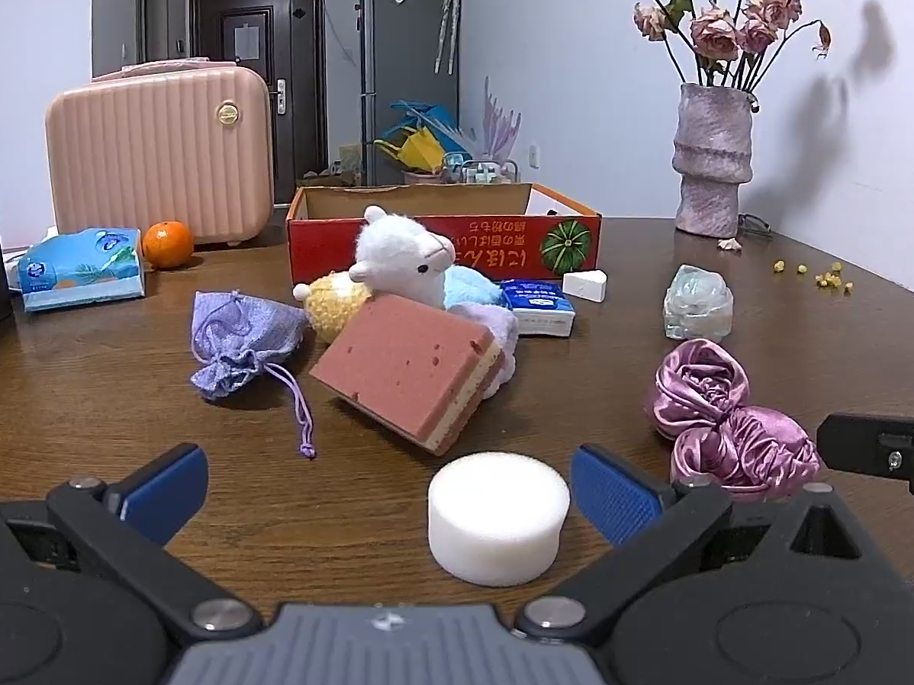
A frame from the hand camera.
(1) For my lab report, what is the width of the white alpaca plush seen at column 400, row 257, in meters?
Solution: I'd estimate 0.058 m.
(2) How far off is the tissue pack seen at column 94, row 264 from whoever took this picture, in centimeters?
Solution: The camera is 51.9 cm from the tissue pack seen at column 94, row 264.
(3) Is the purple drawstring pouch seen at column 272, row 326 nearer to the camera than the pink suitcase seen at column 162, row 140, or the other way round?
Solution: The purple drawstring pouch is closer to the camera.
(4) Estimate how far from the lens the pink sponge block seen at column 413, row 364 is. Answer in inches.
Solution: Approximately 12.2 in.
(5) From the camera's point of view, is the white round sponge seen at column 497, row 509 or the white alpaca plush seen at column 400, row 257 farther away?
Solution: I think the white alpaca plush.
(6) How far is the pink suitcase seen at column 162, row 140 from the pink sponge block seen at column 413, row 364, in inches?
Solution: Best guess: 20.4 in.
